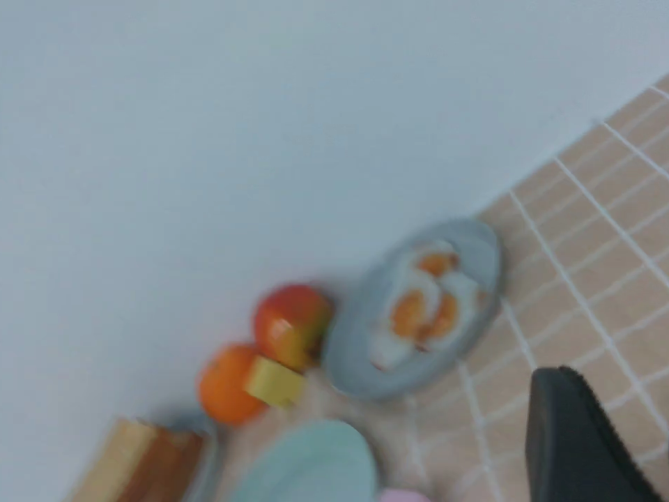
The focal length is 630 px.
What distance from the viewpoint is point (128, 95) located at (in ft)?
1.756

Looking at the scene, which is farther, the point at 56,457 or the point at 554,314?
the point at 56,457

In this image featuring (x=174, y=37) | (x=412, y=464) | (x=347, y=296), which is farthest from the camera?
(x=347, y=296)

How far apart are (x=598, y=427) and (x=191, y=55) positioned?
0.492m

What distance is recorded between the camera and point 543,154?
0.587 metres

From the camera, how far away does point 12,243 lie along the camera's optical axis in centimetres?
59.2

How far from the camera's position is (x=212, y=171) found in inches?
22.44

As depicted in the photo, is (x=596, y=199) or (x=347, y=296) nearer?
(x=596, y=199)

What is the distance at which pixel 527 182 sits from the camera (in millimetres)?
586

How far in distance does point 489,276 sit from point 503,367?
0.093m

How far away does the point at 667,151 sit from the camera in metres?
0.478

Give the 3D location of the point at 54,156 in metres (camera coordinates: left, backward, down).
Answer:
(0.240, -0.555, -0.081)

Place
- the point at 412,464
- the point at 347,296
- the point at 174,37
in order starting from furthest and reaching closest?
the point at 347,296
the point at 174,37
the point at 412,464

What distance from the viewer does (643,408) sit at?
13.32 inches

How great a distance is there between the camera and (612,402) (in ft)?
1.166

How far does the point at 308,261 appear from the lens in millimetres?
630

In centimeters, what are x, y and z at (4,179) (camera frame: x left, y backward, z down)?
(28.5, -56.3, -6.2)

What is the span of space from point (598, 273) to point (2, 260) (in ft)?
1.697

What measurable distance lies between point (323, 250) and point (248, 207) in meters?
0.086

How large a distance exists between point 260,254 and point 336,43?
0.214m

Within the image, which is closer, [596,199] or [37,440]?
[596,199]

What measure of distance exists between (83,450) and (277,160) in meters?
0.423

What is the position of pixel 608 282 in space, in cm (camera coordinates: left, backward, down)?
(-18.6, -42.4, 2.2)
